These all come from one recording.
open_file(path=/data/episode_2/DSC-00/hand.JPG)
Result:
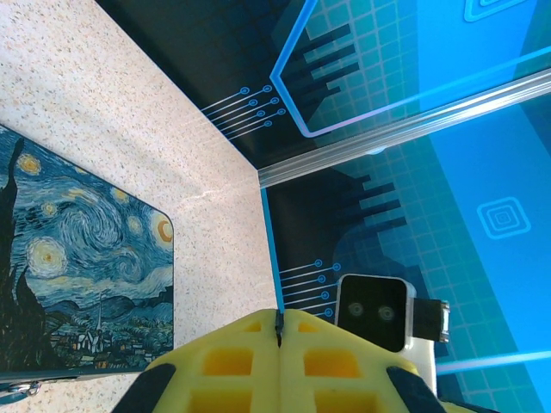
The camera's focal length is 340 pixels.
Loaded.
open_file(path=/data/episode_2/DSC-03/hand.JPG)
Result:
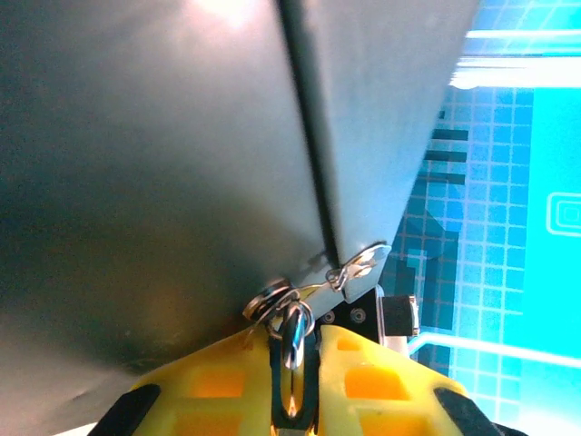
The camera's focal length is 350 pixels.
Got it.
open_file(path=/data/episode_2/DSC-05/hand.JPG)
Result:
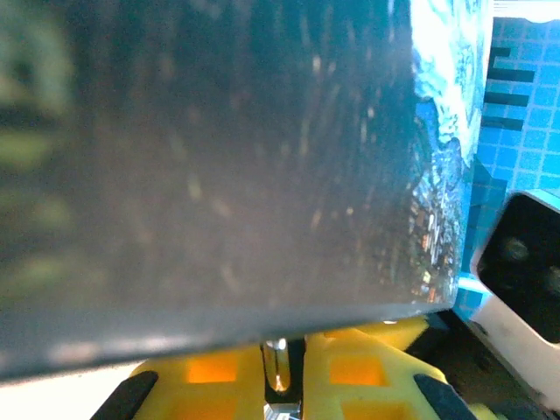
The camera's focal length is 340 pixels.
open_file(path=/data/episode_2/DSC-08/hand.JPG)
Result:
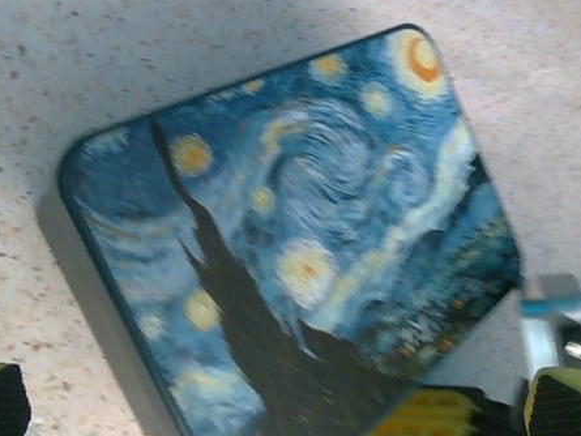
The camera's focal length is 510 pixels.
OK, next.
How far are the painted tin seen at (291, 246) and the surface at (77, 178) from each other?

Straight line: 0.071 meters.

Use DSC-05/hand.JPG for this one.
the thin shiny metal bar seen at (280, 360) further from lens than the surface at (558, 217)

Nope

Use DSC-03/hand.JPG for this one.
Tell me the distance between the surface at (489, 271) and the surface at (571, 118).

Approximately 0.314 meters.

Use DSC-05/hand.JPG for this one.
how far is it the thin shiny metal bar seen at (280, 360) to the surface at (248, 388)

Around 0.013 meters.

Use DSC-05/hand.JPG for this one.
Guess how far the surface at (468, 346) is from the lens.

Somewhere near 0.134 meters.

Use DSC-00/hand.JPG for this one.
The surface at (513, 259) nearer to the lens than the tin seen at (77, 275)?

Nope

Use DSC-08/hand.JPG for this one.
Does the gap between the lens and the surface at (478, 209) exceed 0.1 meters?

Yep

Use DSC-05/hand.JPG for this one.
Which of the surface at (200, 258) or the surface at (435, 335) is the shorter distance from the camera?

It's the surface at (200, 258).

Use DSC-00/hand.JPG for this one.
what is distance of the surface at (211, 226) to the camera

About 0.534 meters.

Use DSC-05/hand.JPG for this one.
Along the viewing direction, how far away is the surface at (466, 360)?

The depth is 0.133 meters.

